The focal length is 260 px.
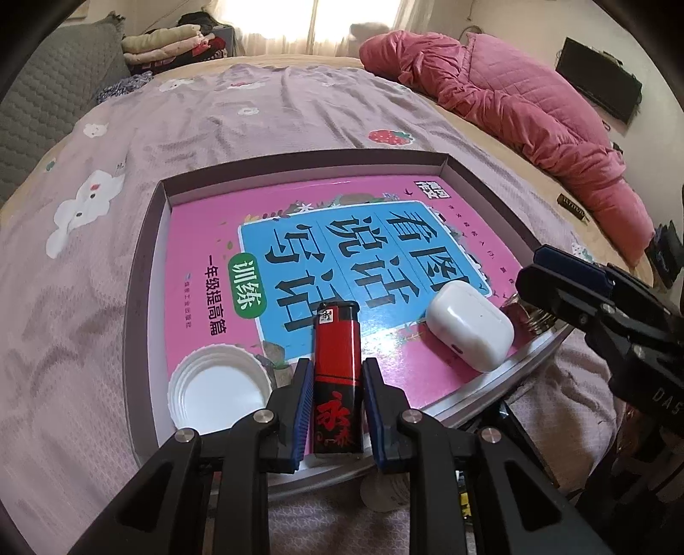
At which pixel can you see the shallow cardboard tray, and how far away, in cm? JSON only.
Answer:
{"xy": [141, 273], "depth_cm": 12.4}

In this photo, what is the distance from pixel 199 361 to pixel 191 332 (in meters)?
0.029

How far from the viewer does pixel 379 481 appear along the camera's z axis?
0.097 meters

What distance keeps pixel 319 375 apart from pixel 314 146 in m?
0.271

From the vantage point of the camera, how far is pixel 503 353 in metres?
0.129

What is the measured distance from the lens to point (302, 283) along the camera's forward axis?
0.160 meters

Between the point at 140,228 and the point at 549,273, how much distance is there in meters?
0.281

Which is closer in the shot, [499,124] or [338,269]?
[338,269]

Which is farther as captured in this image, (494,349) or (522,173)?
(522,173)

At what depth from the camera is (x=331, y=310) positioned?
0.135m

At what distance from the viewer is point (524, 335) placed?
6.23 inches

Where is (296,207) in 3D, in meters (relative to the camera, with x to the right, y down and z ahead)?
(-0.034, -0.073, 0.200)

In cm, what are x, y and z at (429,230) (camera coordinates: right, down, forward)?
(7.6, -5.7, 20.7)

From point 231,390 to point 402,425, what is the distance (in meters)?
0.077

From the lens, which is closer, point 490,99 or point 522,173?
point 522,173

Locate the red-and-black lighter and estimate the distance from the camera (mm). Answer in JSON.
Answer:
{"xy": [337, 376], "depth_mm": 117}

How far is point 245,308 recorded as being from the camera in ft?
0.477

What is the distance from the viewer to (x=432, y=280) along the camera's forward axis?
0.576 ft

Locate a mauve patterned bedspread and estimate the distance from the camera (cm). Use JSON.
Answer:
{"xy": [222, 128], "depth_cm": 28.5}

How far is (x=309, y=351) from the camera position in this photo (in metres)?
0.136
